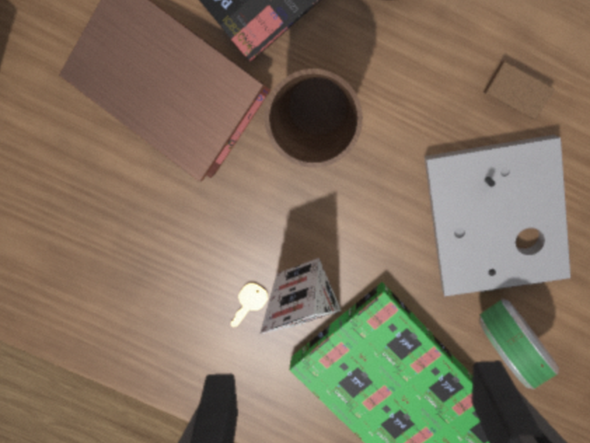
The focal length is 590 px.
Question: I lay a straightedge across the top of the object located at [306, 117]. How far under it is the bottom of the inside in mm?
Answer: 104

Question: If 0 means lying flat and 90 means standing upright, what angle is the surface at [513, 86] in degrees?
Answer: 0

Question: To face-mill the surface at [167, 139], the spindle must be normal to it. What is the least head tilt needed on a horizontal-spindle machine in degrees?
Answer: 80

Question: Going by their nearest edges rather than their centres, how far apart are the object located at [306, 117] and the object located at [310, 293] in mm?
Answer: 117

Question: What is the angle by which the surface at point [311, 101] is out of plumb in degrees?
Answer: 90

